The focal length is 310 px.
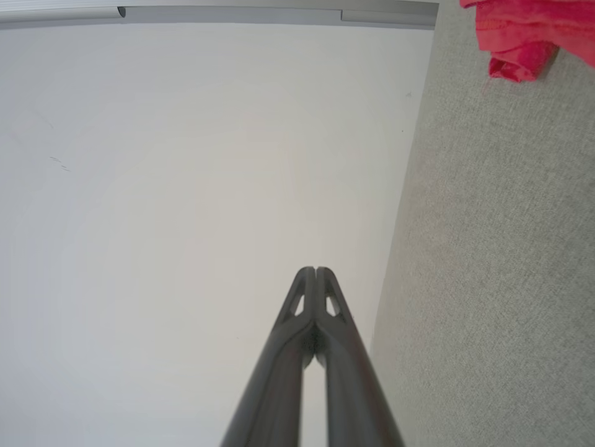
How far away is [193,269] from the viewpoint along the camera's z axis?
0.626 metres

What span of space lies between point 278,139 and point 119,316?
504mm

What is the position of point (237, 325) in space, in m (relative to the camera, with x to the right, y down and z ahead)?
(-0.133, 0.227, 0.685)

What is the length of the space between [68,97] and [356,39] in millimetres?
472

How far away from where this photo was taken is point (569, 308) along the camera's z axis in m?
0.141

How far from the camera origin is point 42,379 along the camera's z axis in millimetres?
728

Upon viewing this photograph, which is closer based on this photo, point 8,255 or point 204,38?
point 204,38

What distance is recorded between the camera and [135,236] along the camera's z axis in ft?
1.942

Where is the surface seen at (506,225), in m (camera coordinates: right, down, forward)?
(0.132, 0.001, 0.186)

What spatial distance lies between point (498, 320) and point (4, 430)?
1.179m

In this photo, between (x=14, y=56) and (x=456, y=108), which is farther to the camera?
(x=14, y=56)

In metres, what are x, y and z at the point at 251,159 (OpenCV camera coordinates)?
(-0.080, -0.112, 0.545)

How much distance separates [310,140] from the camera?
532 millimetres

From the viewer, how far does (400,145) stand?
1.754 ft

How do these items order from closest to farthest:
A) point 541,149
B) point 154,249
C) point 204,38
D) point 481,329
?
1. point 541,149
2. point 481,329
3. point 204,38
4. point 154,249

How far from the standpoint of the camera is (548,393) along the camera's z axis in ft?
0.502

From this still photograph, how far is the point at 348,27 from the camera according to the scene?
47.1 cm

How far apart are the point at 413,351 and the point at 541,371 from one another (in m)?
0.185

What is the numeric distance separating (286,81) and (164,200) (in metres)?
0.301

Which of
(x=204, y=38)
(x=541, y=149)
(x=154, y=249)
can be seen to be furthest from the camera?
(x=154, y=249)

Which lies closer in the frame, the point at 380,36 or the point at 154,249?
the point at 380,36

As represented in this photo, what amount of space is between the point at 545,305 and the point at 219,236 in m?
0.530

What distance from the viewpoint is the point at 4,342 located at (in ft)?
2.244
